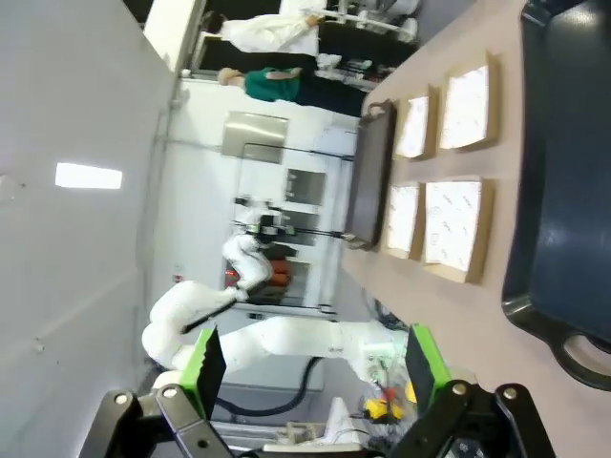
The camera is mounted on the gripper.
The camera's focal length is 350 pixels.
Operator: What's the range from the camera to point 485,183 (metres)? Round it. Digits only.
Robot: 0.4
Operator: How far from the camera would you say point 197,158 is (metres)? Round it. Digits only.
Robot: 4.0
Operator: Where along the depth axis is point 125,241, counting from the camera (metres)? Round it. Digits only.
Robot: 3.3
